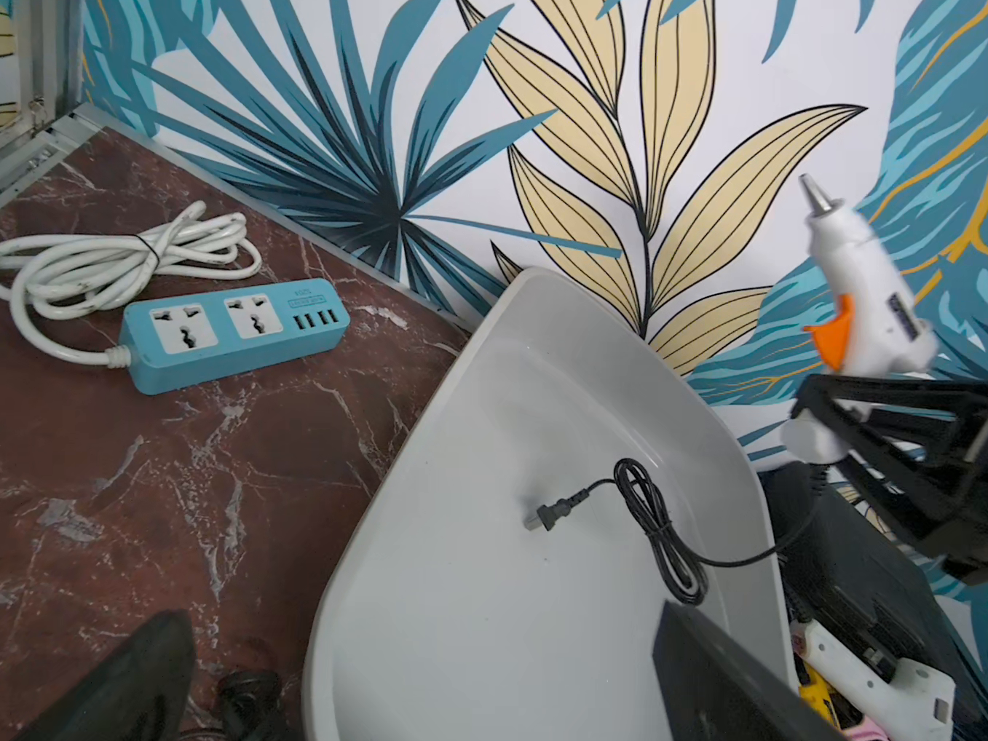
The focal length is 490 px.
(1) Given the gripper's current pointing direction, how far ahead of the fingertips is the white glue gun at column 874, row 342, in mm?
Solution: About 181 mm along the axis.
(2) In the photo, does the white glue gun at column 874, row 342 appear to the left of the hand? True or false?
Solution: False
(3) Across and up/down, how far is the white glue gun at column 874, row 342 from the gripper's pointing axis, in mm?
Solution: You'd move 249 mm to the right and 30 mm down.
